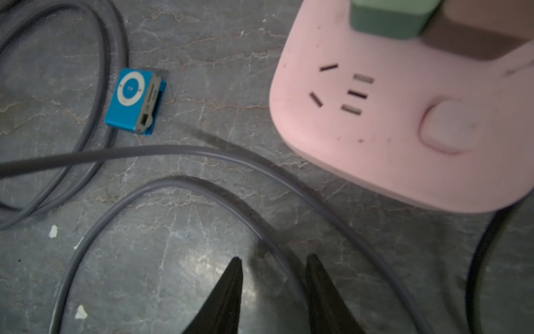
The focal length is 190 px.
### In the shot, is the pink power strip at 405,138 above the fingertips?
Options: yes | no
yes

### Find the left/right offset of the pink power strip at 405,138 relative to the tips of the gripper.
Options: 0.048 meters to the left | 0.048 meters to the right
0.048 meters to the right

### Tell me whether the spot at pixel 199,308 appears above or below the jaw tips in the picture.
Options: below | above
below

